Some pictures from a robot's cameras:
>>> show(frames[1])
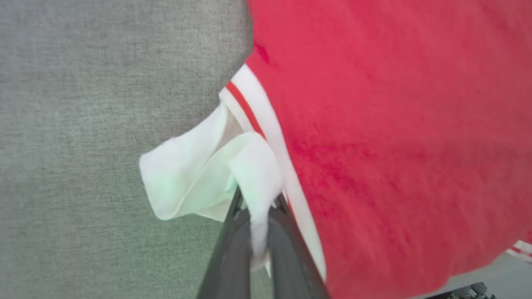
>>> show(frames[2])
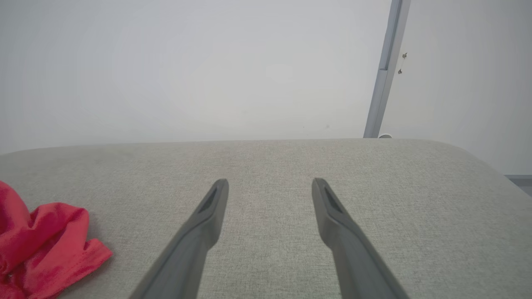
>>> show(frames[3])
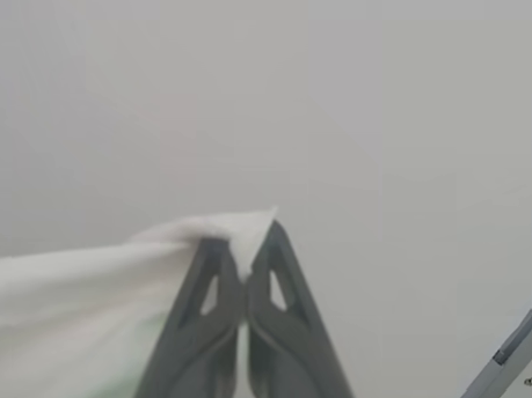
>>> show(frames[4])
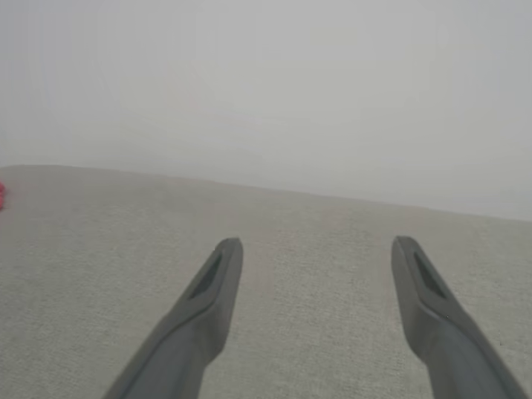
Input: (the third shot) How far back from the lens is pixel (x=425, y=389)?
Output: 64.9 centimetres.
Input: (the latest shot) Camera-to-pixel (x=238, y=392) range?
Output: I'd estimate 25.1 centimetres.
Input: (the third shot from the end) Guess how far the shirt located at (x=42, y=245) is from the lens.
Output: It's roughly 19.2 centimetres from the lens.
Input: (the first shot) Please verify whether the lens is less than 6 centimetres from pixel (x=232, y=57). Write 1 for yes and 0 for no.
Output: 0
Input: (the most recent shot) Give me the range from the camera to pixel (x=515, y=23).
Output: Estimated at 43.6 centimetres.
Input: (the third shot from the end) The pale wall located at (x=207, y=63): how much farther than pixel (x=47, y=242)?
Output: Just about 29.7 centimetres.
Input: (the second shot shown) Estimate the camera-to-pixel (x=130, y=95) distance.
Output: 53.7 centimetres from the camera.
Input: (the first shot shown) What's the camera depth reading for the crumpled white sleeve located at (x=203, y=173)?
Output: Somewhere near 10.6 centimetres.
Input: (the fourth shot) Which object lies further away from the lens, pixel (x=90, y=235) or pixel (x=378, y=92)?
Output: Pixel (x=378, y=92) is further.
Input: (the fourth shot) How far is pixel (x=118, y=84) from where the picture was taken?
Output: 67.5 centimetres, roughly.
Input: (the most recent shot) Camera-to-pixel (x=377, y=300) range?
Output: About 30.0 centimetres from the camera.
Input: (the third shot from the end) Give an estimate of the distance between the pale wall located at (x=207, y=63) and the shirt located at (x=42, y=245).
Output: approx 43.5 centimetres
